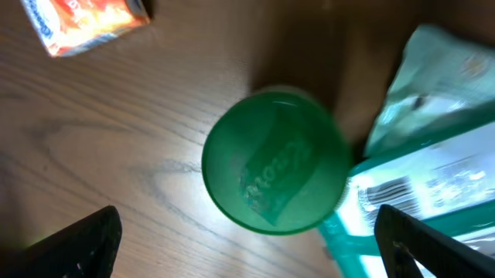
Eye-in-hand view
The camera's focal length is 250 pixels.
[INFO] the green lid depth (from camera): 4 inches
